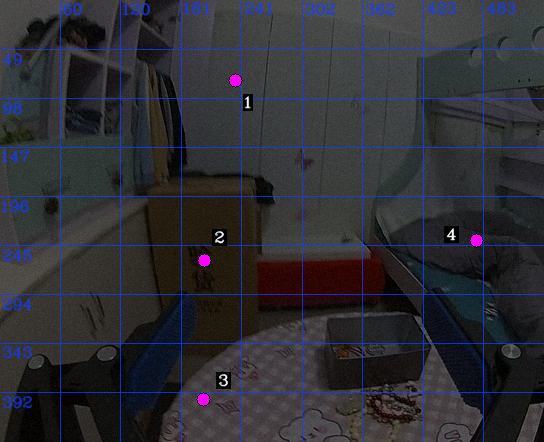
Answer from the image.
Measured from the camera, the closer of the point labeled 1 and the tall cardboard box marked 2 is the tall cardboard box marked 2.
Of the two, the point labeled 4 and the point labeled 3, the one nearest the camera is the point labeled 3.
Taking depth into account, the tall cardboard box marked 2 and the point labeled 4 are 1.34 meters apart.
